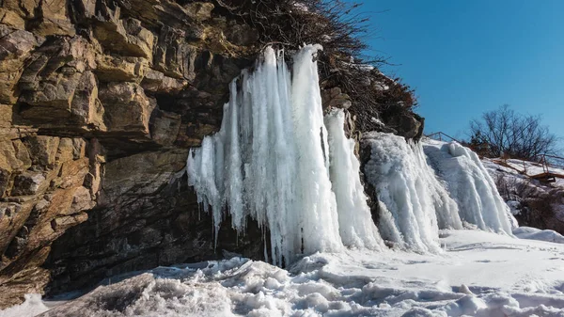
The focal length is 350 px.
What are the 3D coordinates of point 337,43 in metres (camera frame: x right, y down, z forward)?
(1.26, -2.59, 8.02)

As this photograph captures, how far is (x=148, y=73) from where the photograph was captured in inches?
219

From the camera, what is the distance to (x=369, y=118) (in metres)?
9.35

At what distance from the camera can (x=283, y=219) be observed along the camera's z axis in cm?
589

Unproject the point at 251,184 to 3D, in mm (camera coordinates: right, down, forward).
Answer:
(-542, 467, 6289)

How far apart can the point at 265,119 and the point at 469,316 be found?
4.29 m

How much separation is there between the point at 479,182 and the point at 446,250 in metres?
4.02

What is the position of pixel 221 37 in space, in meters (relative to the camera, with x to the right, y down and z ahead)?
(-1.09, -2.18, 6.38)

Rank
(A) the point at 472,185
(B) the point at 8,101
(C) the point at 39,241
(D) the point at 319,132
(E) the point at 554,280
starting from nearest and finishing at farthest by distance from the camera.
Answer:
(E) the point at 554,280, (B) the point at 8,101, (C) the point at 39,241, (D) the point at 319,132, (A) the point at 472,185

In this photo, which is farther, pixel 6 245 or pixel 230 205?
pixel 230 205

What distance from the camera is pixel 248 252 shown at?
21.4 feet

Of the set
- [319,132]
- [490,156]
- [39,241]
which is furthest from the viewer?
[490,156]

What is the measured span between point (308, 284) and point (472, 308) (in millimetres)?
1733

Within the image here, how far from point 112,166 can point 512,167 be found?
59.0 feet

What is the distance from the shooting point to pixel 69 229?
5570mm

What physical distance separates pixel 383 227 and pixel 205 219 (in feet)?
11.8

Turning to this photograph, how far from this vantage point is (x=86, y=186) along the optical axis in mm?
5574

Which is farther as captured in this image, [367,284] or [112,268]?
[112,268]

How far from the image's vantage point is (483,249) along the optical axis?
22.0 ft

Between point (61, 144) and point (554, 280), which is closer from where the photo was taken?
point (554, 280)

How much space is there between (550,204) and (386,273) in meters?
13.7

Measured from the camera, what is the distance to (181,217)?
6.44 m

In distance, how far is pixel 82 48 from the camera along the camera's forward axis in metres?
4.78
